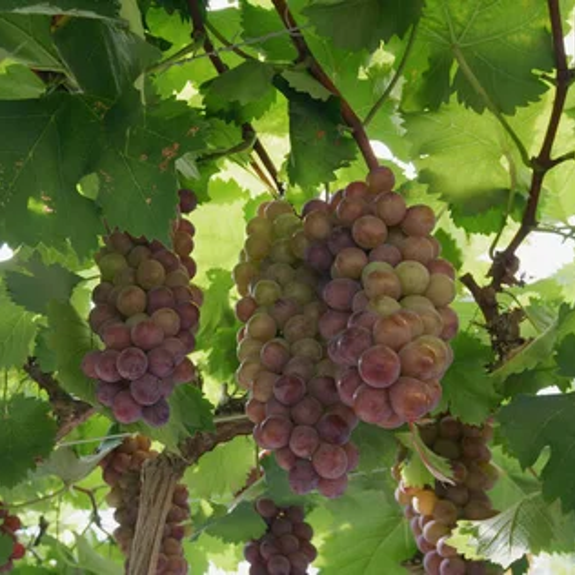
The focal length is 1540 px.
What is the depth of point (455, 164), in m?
1.234
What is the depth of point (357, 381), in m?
0.972
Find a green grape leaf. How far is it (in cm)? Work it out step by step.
Pixel: (33, 171)
Edge pixels: (28, 100), (39, 242)
Size in the image = √((39 − 28)² + (242 − 100)²) = 142 px
Physical size ≈ 10.2 cm
Distance = focal length × physical size ÷ size in the image = 1540 × 10.2 ÷ 142 = 110.6 cm
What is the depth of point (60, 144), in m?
1.102
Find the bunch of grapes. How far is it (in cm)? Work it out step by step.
Pixel: (288, 355)
Edge pixels: (262, 206), (324, 494)
Size in the image = √((324 − 262)² + (494 − 206)²) = 295 px
Physical size ≈ 20.0 cm
Distance = focal length × physical size ÷ size in the image = 1540 × 20.0 ÷ 295 = 104.4 cm
